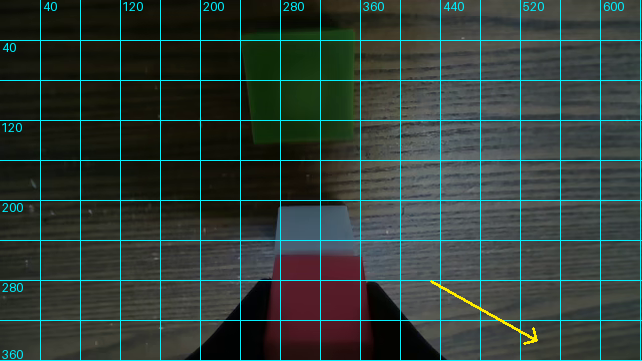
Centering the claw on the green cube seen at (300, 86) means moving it 0 cm left and 6 cm up.
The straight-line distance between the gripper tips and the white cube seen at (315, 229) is 2 cm.
